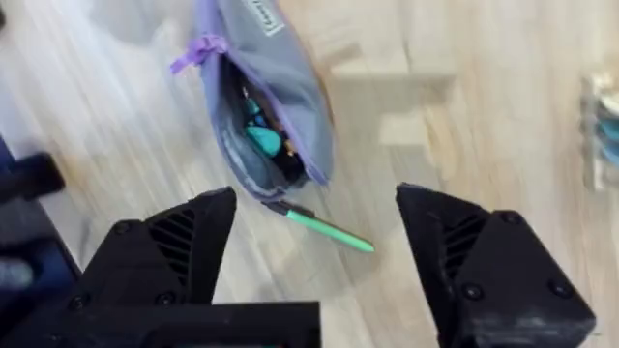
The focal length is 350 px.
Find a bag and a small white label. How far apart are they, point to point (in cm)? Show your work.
Bag: pixel (256, 43), depth ~ 29.4 cm
Small white label: pixel (272, 24), depth ~ 30.7 cm
Difference in the image plane ~ 2.3 cm
Depth difference = 30.7 - 29.4 = 1.3 cm
Straight-line distance = sqrt(difference in the image plane**2 + depth difference**2) = sqrt(2.3**2 + 1.3**2) = 2.6 cm
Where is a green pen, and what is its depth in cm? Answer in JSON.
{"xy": [304, 217], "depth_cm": 41.2}
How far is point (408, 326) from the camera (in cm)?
46.1
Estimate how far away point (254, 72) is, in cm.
28.6
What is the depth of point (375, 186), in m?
0.408
